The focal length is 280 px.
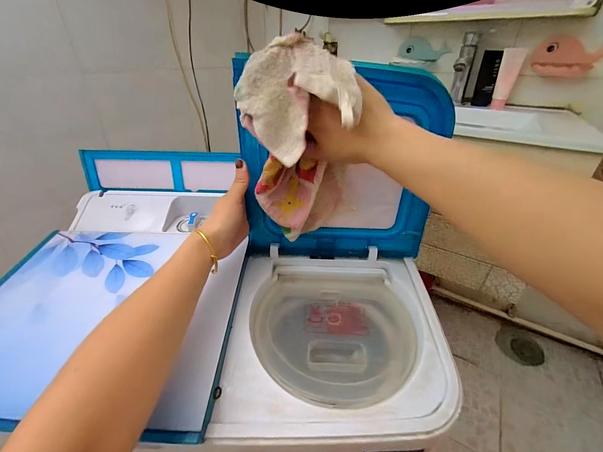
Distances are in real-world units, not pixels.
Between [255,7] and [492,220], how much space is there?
44.99 inches

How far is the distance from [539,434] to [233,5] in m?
1.677

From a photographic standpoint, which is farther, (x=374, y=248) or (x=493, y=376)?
(x=493, y=376)

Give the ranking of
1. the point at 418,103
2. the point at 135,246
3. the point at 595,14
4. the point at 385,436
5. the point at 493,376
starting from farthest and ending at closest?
the point at 493,376, the point at 595,14, the point at 135,246, the point at 418,103, the point at 385,436

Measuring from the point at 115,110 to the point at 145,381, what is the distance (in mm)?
932

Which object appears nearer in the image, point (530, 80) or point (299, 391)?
point (299, 391)

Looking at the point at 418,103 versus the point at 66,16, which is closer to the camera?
the point at 418,103

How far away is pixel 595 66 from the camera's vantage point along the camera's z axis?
2.380ft

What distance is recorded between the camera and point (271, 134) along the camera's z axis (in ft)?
1.014

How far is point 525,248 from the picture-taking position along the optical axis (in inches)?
7.91

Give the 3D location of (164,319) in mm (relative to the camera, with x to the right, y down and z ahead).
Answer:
(-126, 86, 257)

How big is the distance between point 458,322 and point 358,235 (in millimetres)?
926

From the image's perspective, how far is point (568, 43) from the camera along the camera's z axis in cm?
72.4

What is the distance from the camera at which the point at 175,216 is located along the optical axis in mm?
519

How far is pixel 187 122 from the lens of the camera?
1044 millimetres

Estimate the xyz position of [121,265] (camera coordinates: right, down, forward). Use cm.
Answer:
(-26.5, 5.9, 41.1)

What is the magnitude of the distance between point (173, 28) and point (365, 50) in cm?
62.6

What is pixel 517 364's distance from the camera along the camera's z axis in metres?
1.000

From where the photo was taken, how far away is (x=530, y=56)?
0.777 metres

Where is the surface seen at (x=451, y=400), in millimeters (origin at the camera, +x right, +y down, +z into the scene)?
(157, 183, 294)

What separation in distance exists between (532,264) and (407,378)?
0.645ft

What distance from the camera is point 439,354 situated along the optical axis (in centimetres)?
33.1

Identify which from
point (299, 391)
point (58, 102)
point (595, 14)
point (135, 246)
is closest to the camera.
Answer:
point (299, 391)
